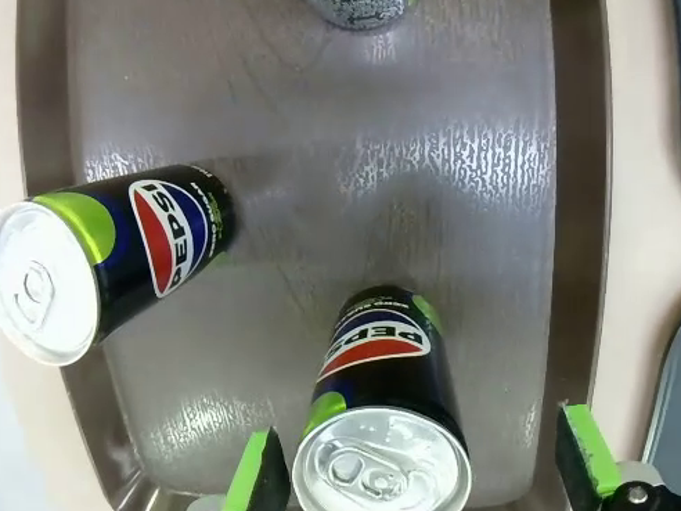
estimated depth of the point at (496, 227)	22.7 cm.
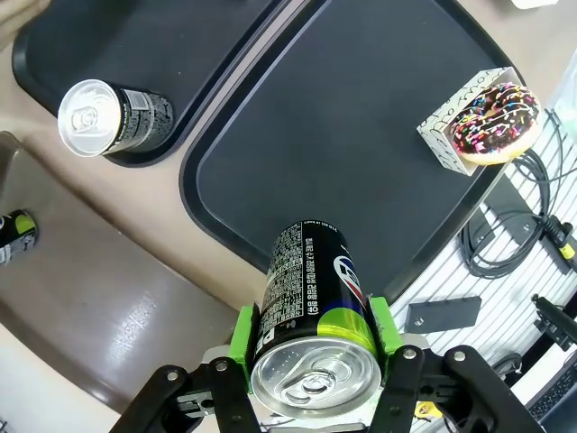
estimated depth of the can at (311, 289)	13.9 cm.
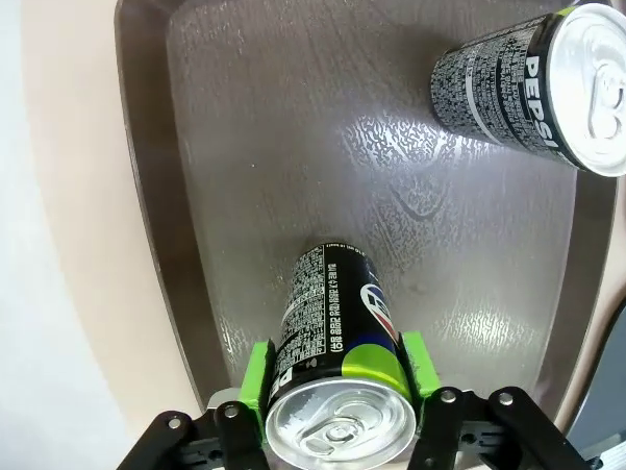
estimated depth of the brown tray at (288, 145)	19.8 cm.
